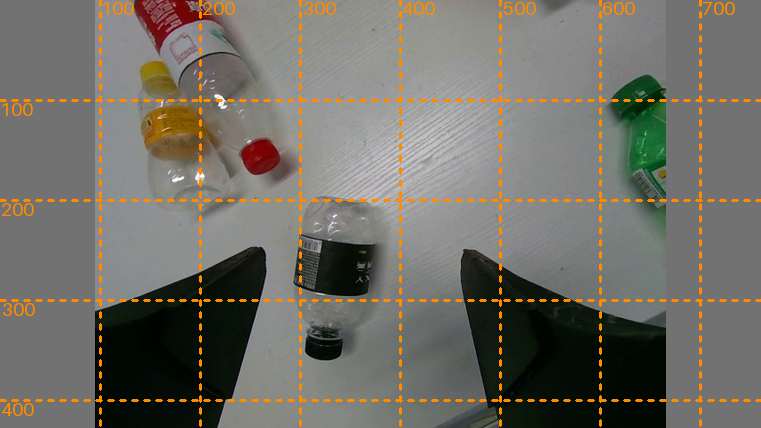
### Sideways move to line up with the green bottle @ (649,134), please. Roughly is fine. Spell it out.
Two hundred ten millimetres right.

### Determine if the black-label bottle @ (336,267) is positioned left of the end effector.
Yes.

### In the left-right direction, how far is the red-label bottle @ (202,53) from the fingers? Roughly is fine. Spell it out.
One hundred forty-four millimetres left.

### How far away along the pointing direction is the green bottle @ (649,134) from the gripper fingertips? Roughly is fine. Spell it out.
One hundred thirty-two millimetres.

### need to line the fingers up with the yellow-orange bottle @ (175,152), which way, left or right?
Left.

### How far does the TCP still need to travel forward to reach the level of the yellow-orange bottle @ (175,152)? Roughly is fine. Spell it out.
One hundred sixty-two millimetres.

